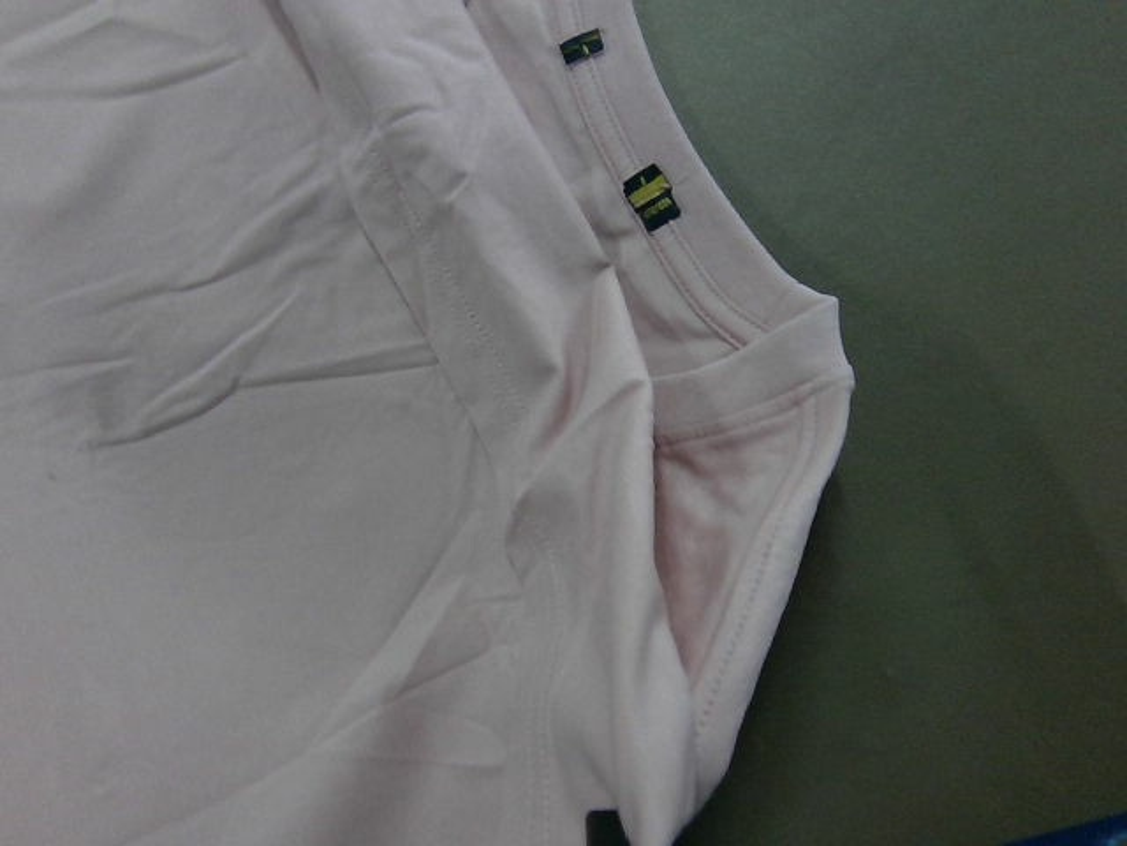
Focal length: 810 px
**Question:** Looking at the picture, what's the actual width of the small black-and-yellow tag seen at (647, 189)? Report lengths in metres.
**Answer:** 0.012

